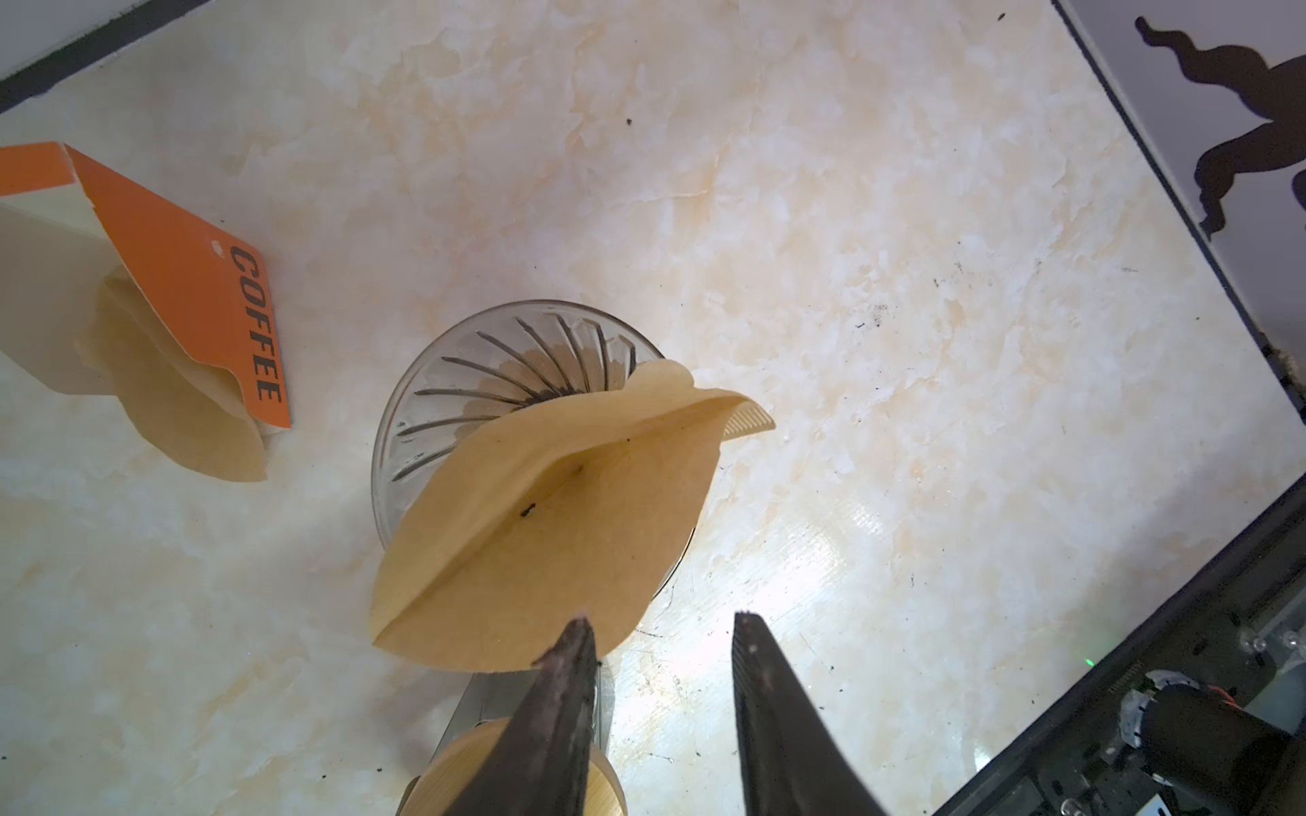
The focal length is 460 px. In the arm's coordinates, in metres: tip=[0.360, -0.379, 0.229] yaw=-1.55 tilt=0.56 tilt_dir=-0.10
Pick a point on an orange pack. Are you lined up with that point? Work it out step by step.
Orange pack: pixel (205, 283)
Spot straight below the gripper: (649, 605)
Offset right in the picture ≈ -0.224 m
Offset up in the picture ≈ 0.116 m
Picture right, in the arm's axes = (cos(yaw), sin(yaw)) = (cos(-1.55), sin(-1.55)) = (0.021, -1.000)
Picture up, in the arm's axes = (-sin(yaw), cos(yaw)) = (1.000, 0.021)
Move = offset right × picture right + offset up × picture up = -0.224 × (0.021, -1.000) + 0.116 × (1.000, 0.021) = (0.111, 0.226) m
New position = tip + move = (0.360, -0.379) + (0.111, 0.226) = (0.471, -0.153) m
Length of the move = √(0.111² + 0.226²) = 0.252 m
Lined up (within 0.02 m)? 0.252 ≥ 0.02, so no
